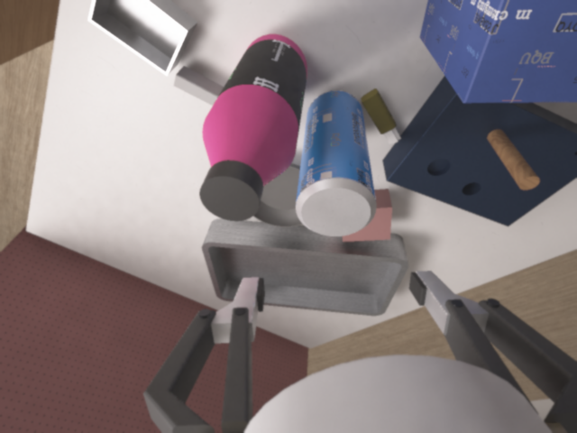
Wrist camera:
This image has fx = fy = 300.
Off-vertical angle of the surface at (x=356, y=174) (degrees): 0
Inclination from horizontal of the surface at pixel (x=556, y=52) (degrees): 0
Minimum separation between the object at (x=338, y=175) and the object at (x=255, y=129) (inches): 0.5
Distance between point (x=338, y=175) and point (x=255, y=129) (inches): 2.3
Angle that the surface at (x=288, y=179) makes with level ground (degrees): 0
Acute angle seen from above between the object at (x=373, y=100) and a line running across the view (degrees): 52
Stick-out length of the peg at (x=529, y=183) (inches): 2.5
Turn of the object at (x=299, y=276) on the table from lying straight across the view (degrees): 1
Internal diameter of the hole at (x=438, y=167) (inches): 0.8
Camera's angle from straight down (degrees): 46
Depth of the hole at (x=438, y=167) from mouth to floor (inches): 0.3
